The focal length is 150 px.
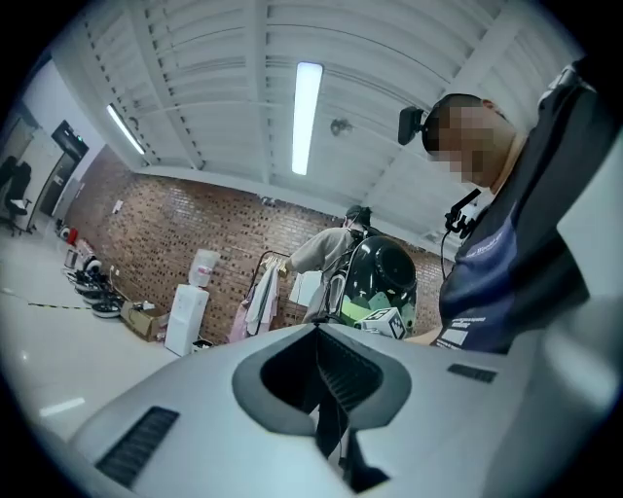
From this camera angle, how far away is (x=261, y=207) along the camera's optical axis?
2.212 metres

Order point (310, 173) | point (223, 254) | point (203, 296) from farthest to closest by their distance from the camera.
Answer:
1. point (310, 173)
2. point (223, 254)
3. point (203, 296)

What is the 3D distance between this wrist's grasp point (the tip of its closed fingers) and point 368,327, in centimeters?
23.6

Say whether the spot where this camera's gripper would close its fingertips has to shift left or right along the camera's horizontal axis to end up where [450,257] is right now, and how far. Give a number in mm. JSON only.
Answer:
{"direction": "right", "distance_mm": 3109}

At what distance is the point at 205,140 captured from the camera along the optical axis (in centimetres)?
177.4

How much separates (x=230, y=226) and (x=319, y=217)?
4.617ft

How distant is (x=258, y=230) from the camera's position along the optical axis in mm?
2104

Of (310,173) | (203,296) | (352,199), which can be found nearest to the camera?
(203,296)

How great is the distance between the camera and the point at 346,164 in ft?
6.301

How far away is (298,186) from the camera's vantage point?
8.159ft

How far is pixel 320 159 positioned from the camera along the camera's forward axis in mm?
1924

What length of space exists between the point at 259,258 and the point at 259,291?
0.825m

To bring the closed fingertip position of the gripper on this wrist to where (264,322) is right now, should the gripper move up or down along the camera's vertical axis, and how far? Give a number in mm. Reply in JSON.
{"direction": "down", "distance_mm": 587}

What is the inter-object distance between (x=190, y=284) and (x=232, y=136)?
2.171 meters

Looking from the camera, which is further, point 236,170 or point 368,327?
point 236,170

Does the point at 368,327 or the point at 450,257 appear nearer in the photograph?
the point at 368,327

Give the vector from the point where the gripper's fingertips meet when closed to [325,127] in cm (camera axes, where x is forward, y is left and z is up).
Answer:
(134.8, -12.6, 151.8)

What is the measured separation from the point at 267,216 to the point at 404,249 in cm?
248.2

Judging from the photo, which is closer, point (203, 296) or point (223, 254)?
point (203, 296)

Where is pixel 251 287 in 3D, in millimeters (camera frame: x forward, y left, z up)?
(1497, 680, -407)

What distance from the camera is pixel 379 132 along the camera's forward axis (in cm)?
134.6

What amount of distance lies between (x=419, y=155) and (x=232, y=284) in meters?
2.799

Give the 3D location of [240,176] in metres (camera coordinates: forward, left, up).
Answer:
(2.341, 1.330, 1.336)

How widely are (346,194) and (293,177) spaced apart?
0.969 m

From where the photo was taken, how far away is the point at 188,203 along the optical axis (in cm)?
201.1

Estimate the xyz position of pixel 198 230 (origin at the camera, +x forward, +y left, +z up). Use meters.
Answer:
(1.932, 1.810, 0.312)

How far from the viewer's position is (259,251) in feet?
6.628
